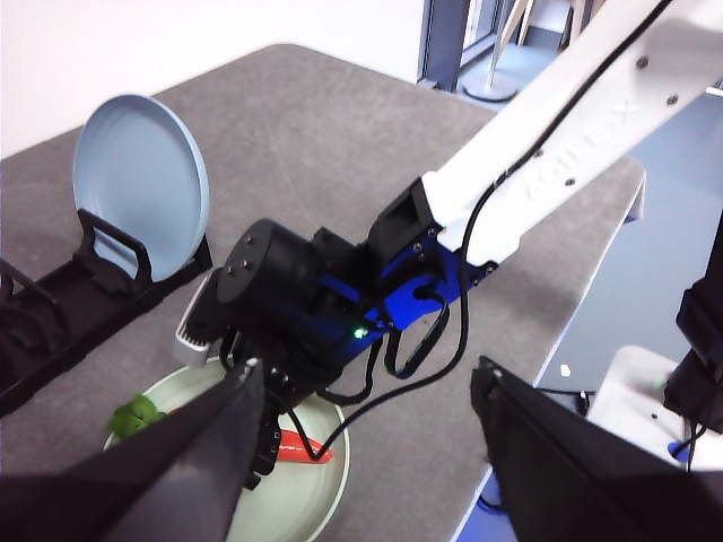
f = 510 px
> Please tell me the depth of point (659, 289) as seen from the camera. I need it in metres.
1.742 m
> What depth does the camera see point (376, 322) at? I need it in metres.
0.342 m
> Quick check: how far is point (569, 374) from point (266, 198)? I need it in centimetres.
111.8 cm
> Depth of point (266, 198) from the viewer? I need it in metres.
0.716 m
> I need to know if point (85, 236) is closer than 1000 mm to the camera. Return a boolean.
True
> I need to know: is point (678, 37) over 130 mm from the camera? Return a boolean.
True
